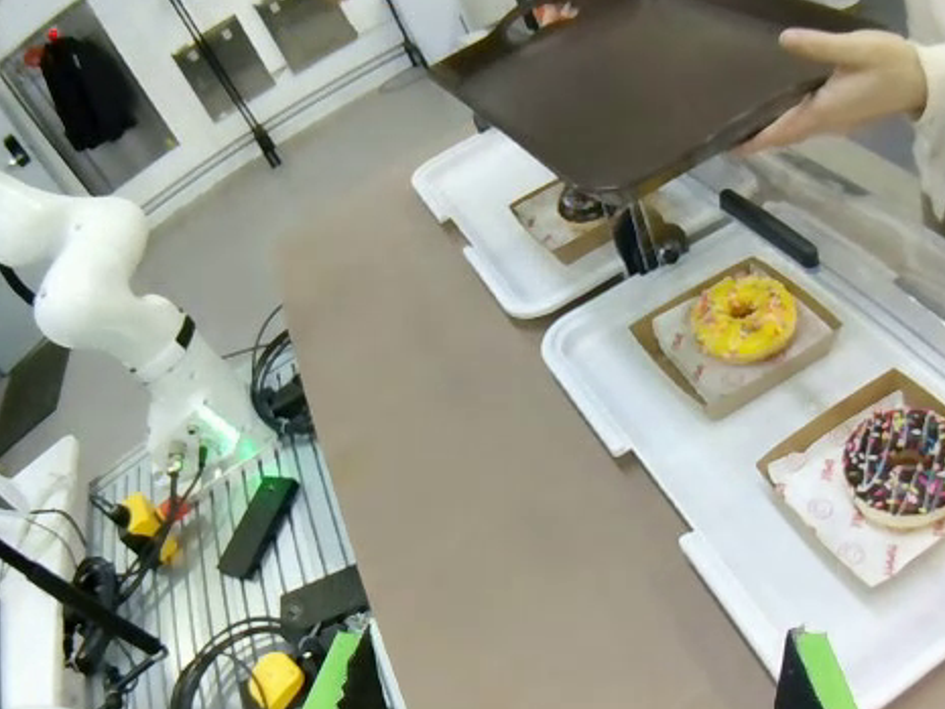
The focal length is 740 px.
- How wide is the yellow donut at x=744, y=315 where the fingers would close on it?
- 3.7 inches
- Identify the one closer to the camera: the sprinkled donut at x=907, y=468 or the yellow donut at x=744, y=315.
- the sprinkled donut
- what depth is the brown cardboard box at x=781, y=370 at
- 23.0 inches
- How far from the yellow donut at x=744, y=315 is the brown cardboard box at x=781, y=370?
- 2.7 inches
